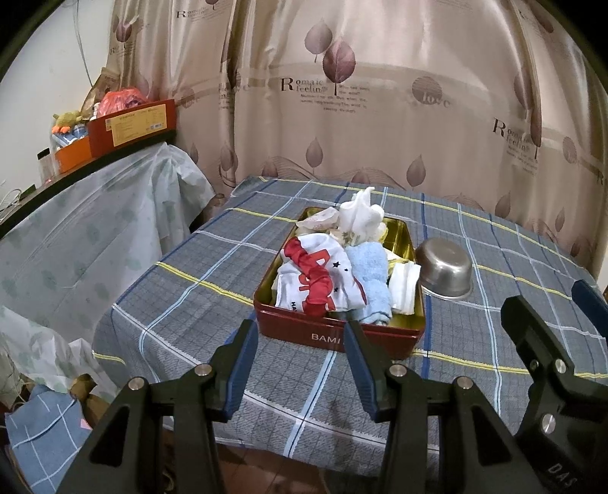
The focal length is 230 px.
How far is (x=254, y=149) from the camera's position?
23.98 inches

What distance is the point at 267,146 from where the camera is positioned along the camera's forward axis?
2.044ft

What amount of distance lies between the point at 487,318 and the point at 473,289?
0.062 metres

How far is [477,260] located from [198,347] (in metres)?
0.475

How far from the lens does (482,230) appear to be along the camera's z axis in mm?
439

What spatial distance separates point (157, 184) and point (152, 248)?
0.735 ft

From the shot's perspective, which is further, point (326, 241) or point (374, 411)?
point (326, 241)

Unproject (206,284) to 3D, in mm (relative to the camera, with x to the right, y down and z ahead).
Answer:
(-132, 32, 311)

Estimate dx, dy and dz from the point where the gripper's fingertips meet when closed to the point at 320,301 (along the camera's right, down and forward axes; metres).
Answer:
(0.018, 0.000, 0.070)

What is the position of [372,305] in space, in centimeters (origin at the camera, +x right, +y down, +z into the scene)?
(7.6, 4.5, 23.0)

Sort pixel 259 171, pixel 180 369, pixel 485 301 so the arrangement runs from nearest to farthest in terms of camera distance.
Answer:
pixel 180 369
pixel 485 301
pixel 259 171

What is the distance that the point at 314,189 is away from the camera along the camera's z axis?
586 millimetres

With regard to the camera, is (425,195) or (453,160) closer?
(453,160)

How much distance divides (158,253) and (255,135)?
49.6 cm

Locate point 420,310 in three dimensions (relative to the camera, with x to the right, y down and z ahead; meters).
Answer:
(0.125, 0.050, 0.215)

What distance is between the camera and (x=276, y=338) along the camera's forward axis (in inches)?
9.52

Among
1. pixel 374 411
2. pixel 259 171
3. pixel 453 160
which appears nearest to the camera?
pixel 374 411

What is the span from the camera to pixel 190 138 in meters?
0.714

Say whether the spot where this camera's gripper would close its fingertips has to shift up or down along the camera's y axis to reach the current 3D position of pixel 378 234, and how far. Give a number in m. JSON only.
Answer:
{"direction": "up", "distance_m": 0.076}

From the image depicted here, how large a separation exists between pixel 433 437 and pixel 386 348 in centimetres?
10.7

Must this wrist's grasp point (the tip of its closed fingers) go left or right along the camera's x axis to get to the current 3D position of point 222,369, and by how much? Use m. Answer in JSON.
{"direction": "left", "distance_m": 0.028}

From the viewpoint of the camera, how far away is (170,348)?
21.7 centimetres

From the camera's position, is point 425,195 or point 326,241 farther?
point 425,195

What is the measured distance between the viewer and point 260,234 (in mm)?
418

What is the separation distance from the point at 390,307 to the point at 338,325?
0.073 meters

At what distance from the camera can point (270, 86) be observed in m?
0.514

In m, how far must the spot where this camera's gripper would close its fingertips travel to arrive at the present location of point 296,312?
0.082
